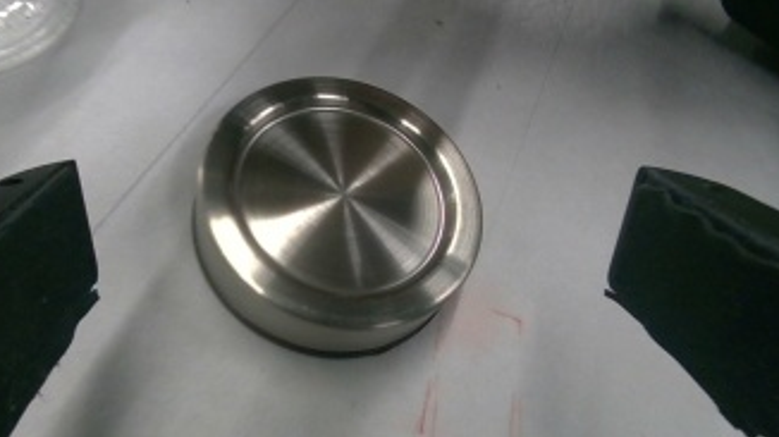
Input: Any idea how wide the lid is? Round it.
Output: 0.07 m wide.
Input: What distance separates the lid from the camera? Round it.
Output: Depth: 0.12 m.
